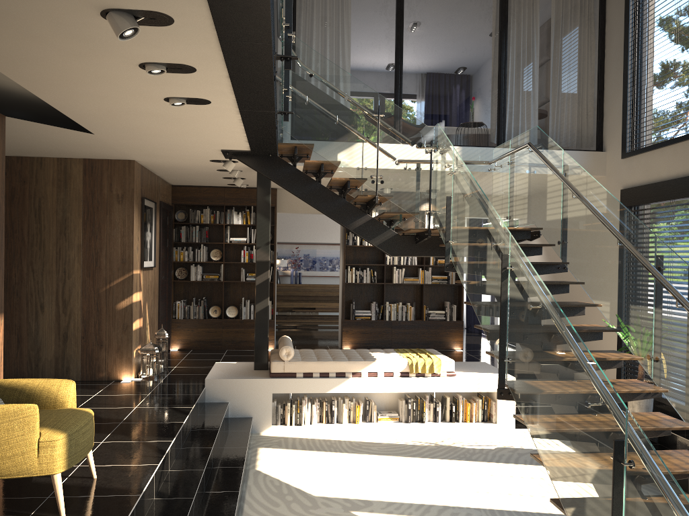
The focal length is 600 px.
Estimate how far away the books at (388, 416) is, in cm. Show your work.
Endpoints: (377, 417), (399, 417)
Actual size ≈ 26.7 cm
Size in pixels = 399 − 377 = 22 px
Distance = focal length × actual size / size in pixels = 600 × 26.7 / 22 = 728.2 cm
